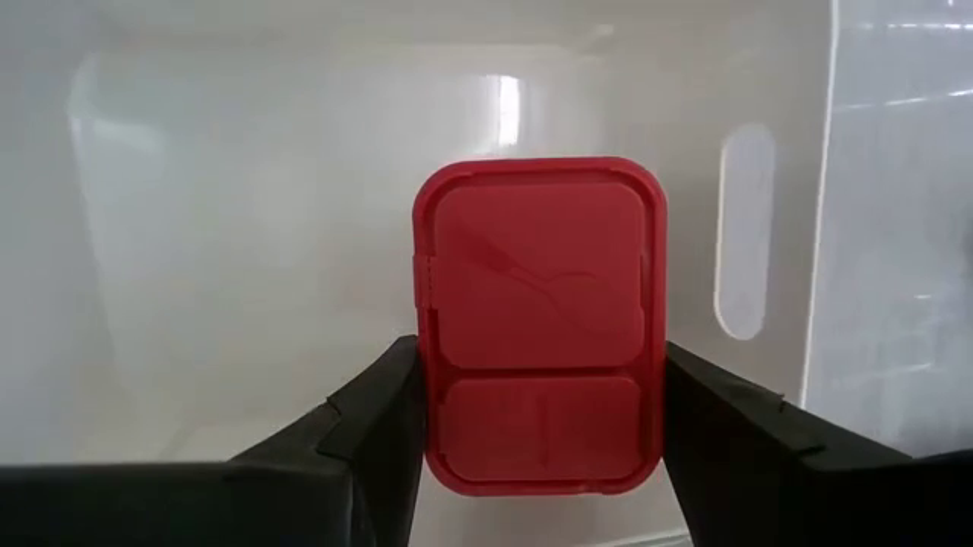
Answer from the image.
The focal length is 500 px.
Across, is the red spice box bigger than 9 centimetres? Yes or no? No
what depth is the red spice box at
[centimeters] ~8.9 centimetres
